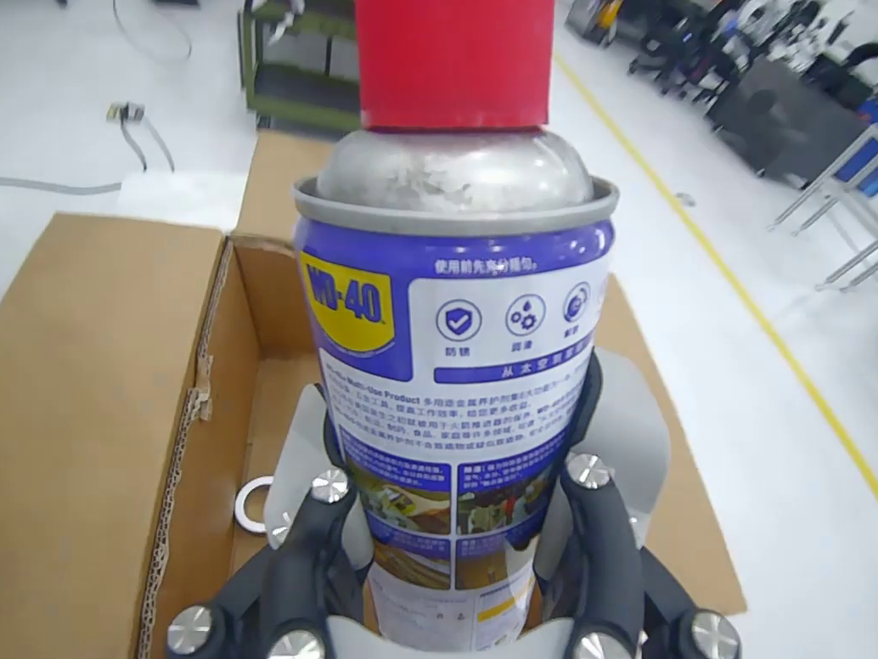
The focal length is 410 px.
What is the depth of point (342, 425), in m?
0.087
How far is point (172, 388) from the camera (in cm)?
25.0
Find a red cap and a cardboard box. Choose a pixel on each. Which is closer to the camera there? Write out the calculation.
Red cap: at (455, 30), depth ≈ 5.7 cm
Cardboard box: at (137, 373), depth ≈ 24.8 cm
Depths: 5.7 < 24.8
Closer: red cap
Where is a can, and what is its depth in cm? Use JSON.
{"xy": [455, 261], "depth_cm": 6.0}
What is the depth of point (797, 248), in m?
2.570
